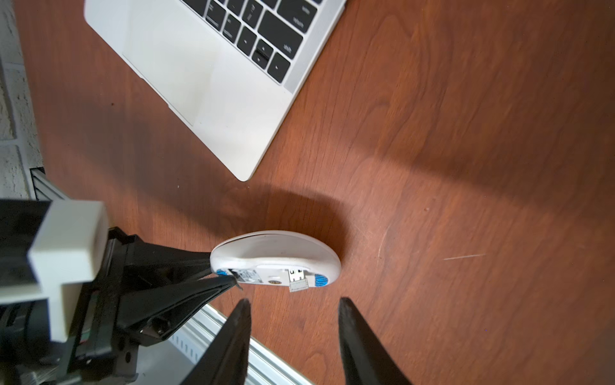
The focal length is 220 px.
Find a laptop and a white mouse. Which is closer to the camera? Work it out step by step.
Laptop: at (225, 58), depth ≈ 19.9 cm
White mouse: at (274, 257), depth ≈ 16.7 cm
Compare the depths: 16.7 < 19.9
Answer: white mouse
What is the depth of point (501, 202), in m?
0.138
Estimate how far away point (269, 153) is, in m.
0.207
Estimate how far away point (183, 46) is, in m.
0.218
